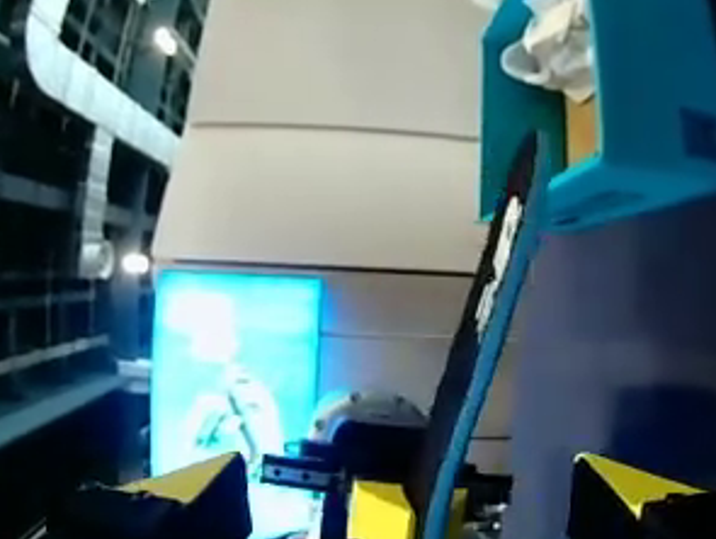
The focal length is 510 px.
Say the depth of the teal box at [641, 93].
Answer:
0.34 metres
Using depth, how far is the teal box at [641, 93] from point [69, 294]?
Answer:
6.04 metres
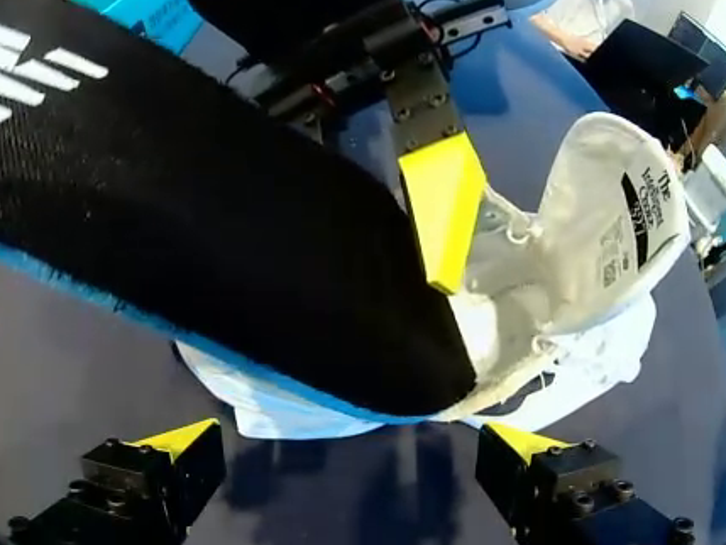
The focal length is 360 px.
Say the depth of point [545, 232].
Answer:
0.14 metres
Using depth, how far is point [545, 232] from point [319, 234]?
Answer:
0.12 metres
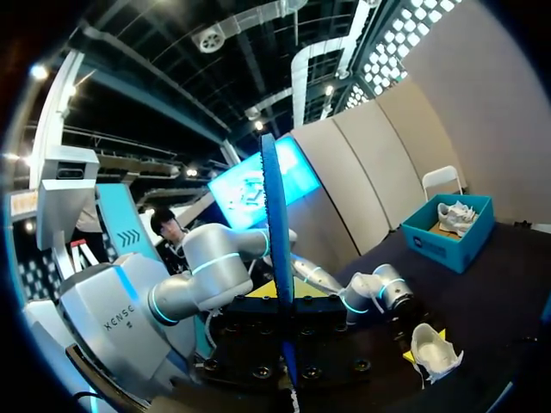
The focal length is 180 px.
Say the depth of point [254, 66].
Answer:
3.33 metres
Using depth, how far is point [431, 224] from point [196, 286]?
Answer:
1.03 metres
